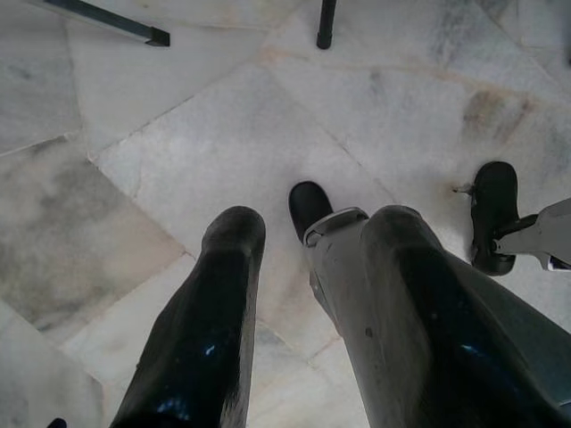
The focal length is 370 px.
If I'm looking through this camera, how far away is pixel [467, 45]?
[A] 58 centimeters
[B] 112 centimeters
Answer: A
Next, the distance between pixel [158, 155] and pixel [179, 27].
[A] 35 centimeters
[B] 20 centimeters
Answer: B
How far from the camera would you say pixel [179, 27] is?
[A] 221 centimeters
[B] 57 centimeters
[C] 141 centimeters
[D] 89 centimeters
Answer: B
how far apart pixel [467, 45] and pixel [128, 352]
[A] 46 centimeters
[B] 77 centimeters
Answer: B
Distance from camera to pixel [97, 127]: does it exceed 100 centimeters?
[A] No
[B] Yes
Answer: A
